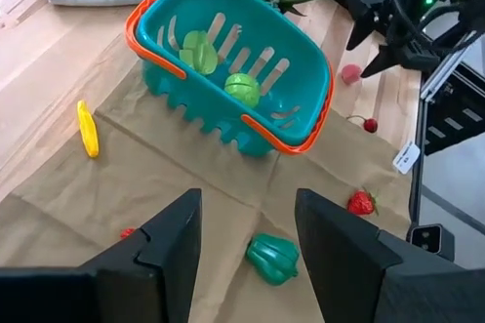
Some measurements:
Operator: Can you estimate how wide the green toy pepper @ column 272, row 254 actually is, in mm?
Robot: It's about 57 millimetres across.
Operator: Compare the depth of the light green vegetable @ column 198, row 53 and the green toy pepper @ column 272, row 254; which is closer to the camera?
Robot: That would be the green toy pepper.
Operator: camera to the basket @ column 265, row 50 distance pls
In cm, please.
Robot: Roughly 43.5 centimetres from the viewpoint.
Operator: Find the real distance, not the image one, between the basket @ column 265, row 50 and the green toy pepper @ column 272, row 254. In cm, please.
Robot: Approximately 26.7 centimetres.
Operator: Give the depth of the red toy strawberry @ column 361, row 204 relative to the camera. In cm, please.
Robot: Close to 42.3 centimetres.
